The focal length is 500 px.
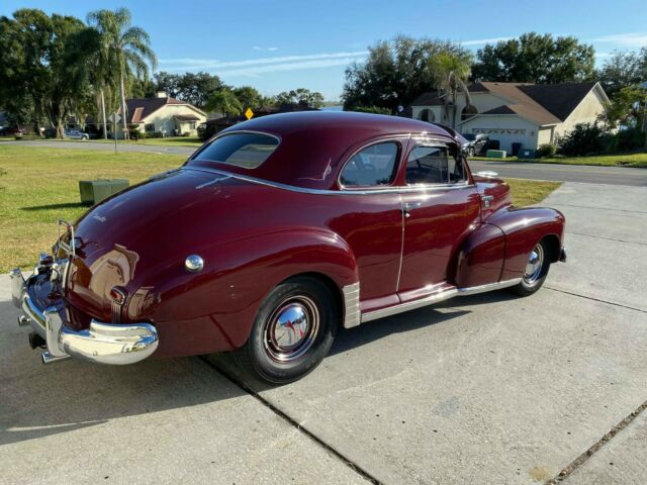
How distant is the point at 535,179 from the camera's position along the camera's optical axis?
1708 centimetres

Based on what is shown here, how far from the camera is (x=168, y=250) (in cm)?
273

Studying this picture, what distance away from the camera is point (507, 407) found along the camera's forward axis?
9.96 feet

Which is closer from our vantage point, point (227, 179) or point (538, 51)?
point (227, 179)

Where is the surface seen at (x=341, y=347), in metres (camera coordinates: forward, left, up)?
(3.83, -0.14, -0.80)

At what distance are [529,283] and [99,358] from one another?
399cm

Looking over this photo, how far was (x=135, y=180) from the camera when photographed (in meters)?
14.9

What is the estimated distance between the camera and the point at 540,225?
15.3 ft

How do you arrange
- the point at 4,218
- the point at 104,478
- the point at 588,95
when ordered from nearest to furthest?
the point at 104,478, the point at 4,218, the point at 588,95

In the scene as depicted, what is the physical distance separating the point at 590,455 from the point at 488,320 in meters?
1.81

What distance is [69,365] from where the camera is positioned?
3465mm

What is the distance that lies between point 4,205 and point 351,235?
9108 millimetres

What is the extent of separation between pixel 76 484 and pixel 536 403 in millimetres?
2581

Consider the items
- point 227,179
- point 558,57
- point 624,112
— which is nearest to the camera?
point 227,179

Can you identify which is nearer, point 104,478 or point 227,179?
point 104,478

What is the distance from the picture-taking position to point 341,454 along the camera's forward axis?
2.59m

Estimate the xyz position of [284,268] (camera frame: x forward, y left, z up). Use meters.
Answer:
(2.97, 0.23, -0.15)

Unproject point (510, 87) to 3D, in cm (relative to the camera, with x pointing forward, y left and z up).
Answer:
(4238, -1583, 1317)

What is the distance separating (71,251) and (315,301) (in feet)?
5.24

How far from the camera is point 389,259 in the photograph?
368cm

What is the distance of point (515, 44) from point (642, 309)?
64.2 meters

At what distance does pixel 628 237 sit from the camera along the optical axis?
7527 mm

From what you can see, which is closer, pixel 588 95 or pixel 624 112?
pixel 624 112
